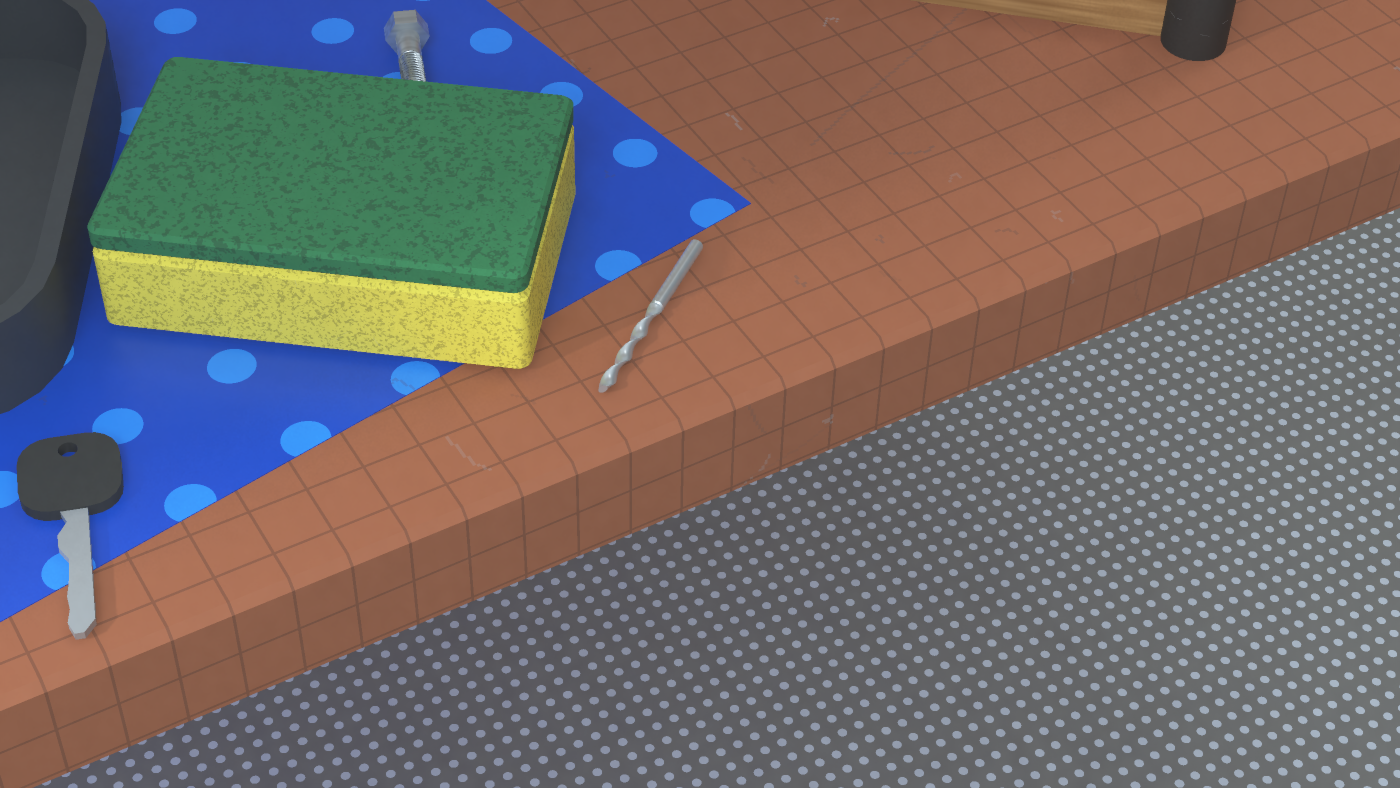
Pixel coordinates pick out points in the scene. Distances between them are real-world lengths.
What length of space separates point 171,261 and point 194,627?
84 millimetres

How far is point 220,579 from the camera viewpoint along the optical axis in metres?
0.47

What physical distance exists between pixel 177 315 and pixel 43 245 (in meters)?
0.03

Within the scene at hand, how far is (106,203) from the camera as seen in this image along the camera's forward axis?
0.51m

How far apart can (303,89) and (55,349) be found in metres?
0.08

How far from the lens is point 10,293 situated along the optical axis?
20.67 inches

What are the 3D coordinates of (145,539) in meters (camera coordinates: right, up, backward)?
(-0.111, -0.029, -0.480)

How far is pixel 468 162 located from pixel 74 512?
0.366 ft

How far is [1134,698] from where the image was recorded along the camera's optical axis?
4.337 feet

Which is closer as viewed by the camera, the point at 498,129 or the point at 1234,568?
the point at 498,129

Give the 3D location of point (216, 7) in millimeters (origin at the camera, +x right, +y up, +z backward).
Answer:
(-121, 97, -604)

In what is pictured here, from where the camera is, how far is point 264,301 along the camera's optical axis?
50.9cm

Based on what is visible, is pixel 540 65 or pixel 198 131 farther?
pixel 540 65

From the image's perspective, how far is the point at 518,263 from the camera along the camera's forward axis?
49.6 centimetres

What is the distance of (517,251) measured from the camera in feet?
1.64

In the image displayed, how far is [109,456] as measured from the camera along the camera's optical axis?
1.614 ft

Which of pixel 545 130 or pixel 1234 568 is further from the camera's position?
pixel 1234 568
